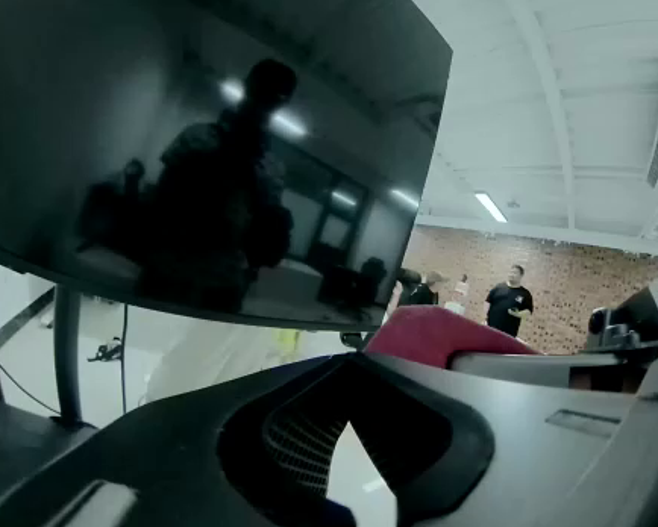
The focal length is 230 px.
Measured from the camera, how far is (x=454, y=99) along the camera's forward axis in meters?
1.713

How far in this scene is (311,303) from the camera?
1.190 feet

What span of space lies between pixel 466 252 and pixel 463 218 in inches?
39.22

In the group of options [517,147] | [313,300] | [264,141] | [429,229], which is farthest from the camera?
[429,229]

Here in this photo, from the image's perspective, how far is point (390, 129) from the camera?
0.364 metres

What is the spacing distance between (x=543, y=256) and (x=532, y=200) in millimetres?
1143

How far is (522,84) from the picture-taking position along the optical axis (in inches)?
46.09

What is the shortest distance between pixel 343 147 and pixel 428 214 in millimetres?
5723

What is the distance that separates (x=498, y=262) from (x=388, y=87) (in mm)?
4816

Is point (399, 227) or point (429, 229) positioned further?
point (429, 229)

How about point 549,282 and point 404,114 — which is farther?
point 549,282

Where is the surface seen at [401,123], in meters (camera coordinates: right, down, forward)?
(0.138, -0.265, 0.374)

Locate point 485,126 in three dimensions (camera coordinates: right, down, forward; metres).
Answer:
(1.705, -1.440, 1.894)

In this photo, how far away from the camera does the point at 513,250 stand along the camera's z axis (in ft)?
12.267

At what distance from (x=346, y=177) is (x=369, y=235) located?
0.356ft

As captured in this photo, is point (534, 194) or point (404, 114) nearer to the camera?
point (404, 114)

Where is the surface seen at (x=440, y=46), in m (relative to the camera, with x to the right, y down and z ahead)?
(0.278, -0.533, 0.382)

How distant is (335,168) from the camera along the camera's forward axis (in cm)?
32.9

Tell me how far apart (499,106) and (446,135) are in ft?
2.731

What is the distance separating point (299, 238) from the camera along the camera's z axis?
0.326 metres

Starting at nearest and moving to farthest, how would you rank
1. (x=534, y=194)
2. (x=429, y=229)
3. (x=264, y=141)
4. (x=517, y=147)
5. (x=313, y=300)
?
(x=264, y=141) < (x=313, y=300) < (x=517, y=147) < (x=534, y=194) < (x=429, y=229)

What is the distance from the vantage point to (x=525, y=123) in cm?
157.0

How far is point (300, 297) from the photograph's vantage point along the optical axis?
1.149 feet
